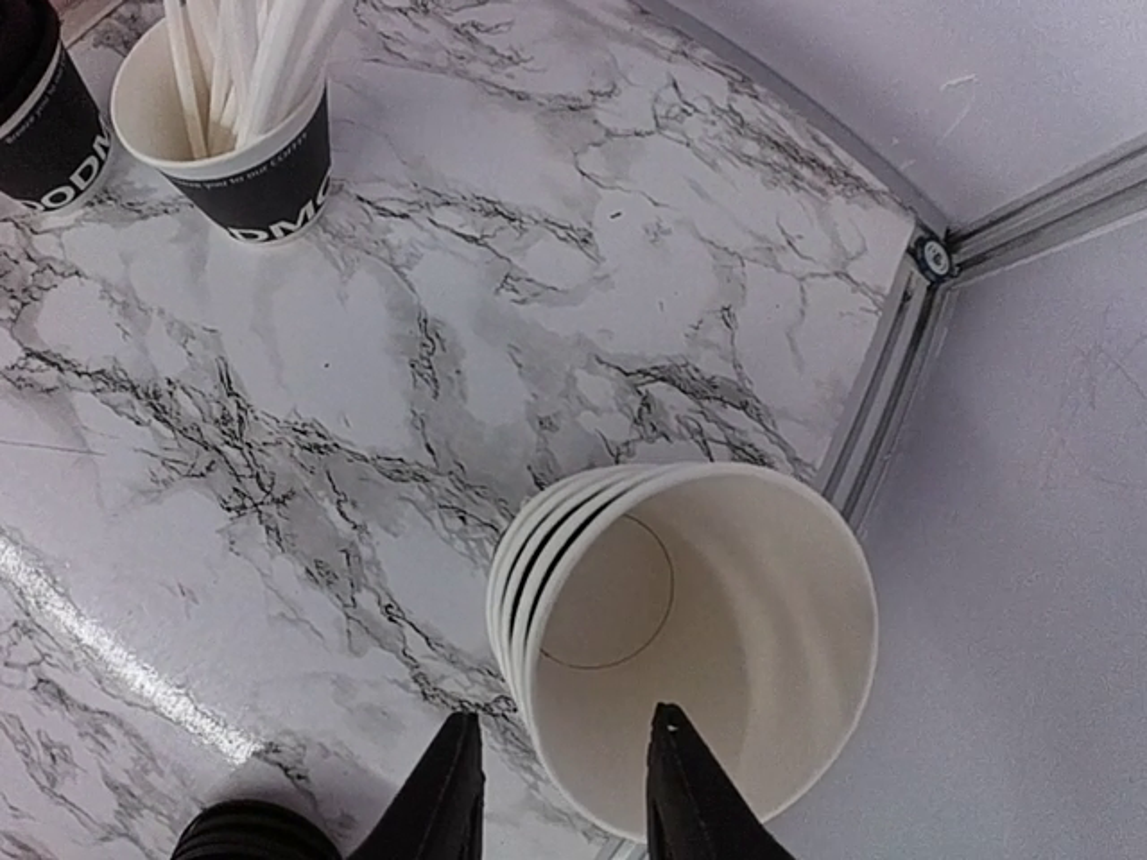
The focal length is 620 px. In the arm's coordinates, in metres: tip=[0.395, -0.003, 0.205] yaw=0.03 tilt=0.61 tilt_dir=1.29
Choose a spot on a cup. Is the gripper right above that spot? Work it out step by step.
Cup: at (264, 189)
Spot straight below the gripper: (473, 588)
Error right in the picture ≈ -0.093 m
Error up in the picture ≈ 0.163 m
Picture right, in the arm's axes = (cos(yaw), sin(yaw)) = (cos(0.03), sin(0.03)) = (1.000, 0.030)
Picture up, in the arm's axes = (-sin(yaw), cos(yaw)) = (-0.030, 1.000)
Move = error right · picture right + error up · picture up = -0.093 · (1.000, 0.030) + 0.163 · (-0.030, 1.000) = (-0.098, 0.160) m
Goal = tip + move = (0.395, -0.003) + (-0.098, 0.160) = (0.297, 0.157) m
Length of the move = √((-0.098)² + 0.160²) = 0.188 m
Lined up (within 0.02 m)? 0.188 ≥ 0.02, so no
